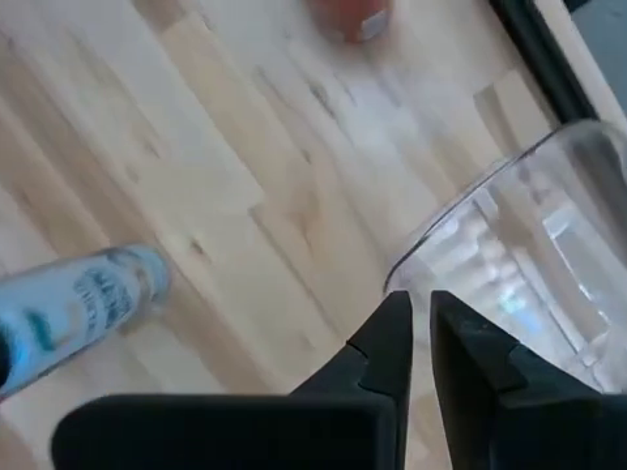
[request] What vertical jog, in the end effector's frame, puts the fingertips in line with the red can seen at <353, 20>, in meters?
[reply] up by 0.092 m
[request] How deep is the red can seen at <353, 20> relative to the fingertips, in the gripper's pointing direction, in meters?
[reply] 0.208 m
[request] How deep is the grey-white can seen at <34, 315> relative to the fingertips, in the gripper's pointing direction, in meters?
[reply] 0.090 m
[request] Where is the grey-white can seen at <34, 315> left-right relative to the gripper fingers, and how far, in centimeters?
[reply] left by 18.6 cm
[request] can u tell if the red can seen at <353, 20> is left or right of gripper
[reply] left
